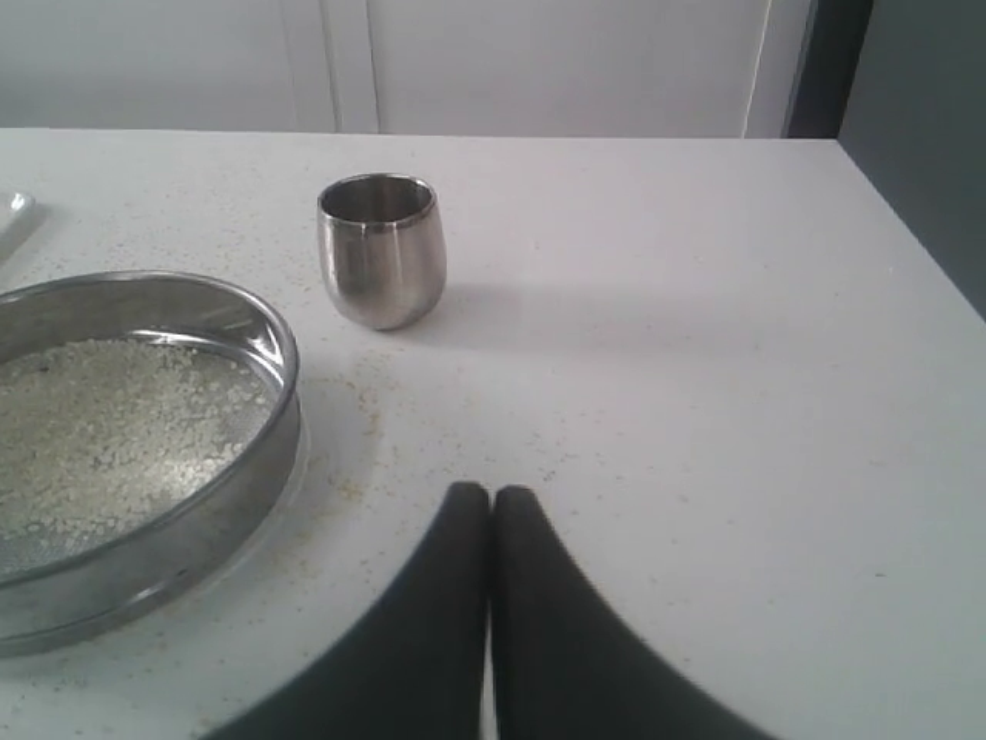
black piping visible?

no

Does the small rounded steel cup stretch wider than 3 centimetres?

yes

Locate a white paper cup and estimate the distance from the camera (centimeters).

I don't see a white paper cup.

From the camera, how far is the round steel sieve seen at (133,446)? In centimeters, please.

The round steel sieve seen at (133,446) sits about 37.9 centimetres away.

